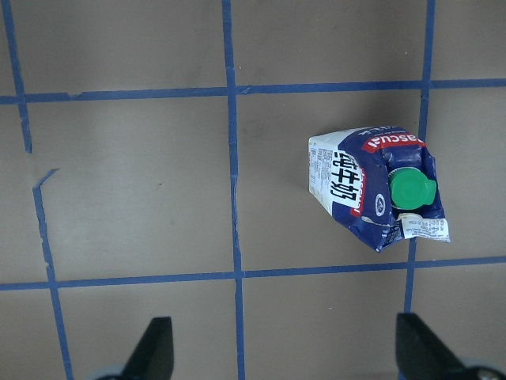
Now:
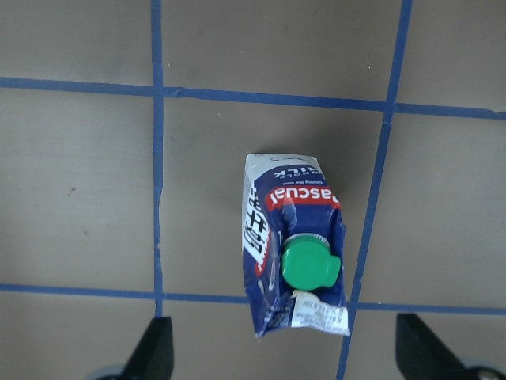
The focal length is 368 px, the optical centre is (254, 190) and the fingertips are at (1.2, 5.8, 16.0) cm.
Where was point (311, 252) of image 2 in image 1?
[412, 179]
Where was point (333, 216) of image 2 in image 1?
[421, 153]
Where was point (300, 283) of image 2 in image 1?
[407, 204]
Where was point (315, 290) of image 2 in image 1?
[417, 210]
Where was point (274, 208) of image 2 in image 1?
[375, 151]
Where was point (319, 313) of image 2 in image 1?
[424, 227]
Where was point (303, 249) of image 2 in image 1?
[406, 177]
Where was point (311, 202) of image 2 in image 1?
[403, 144]
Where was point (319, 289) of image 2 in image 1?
[421, 208]
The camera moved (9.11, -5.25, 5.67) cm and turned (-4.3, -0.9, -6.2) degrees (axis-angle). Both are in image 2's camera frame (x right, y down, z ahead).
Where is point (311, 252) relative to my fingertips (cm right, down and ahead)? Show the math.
Same point in image 1: (412, 179)
Lens distortion: small
Corrected for the turn = (412, 179) rotated by (4.3, 0.9, 6.2) degrees = (421, 169)
Disparity in x = 421 - 311 = 110 px
Pixels from centre = 421 - 254 = 167 px
Depth = (focal length × move right - pixels from centre × move ahead) / disparity = (368 × 9.11 - 167 × 5.67) / 110 = (3352.48 - 946.89) / 110 = 2405.59 / 110 = 21.9 cm
Right of the camera = (x - centre x) × depth / focal length = (311 - 254) × 21.9 / 368 = 3.4 cm
Down from the camera = (y - centre y) × depth / focal length = (252 - 190) × 21.9 / 368 = 3.7 cm
From the fingertips = (right, down, depth) - fingertips = (3.4, 3.7, 21.9) - (1.2, 5.8, 16.0) = (2.2, -2.1, 5.9) cm
Between the fingers? no
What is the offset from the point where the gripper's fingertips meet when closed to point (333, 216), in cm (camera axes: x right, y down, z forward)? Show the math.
Same point in image 1: (421, 153)
Lens distortion: small
Corrected for the turn = (421, 153) rotated by (4.3, 0.9, 6.2) degrees = (434, 143)
Disparity in x = 434 - 333 = 101 px
Pixels from centre = 434 - 254 = 180 px
Depth = (focal length × move right - pixels from centre × move ahead) / disparity = (368 × 9.11 - 180 × 5.67) / 101 = (3352.48 - 1020.6) / 101 = 2331.88 / 101 = 23.1 cm
Right of the camera = (x - centre x) × depth / focal length = (333 - 254) × 23.1 / 368 = 5.0 cm
Down from the camera = (y - centre y) × depth / focal length = (216 - 190) × 23.1 / 368 = 1.6 cm
From the fingertips = (right, down, depth) - fingertips = (5.0, 1.6, 23.1) - (1.2, 5.8, 16.0) = (3.8, -4.2, 7.1) cm
Between the fingers? no
